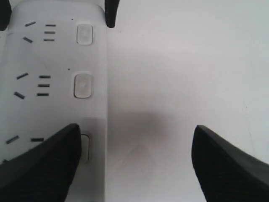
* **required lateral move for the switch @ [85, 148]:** Left
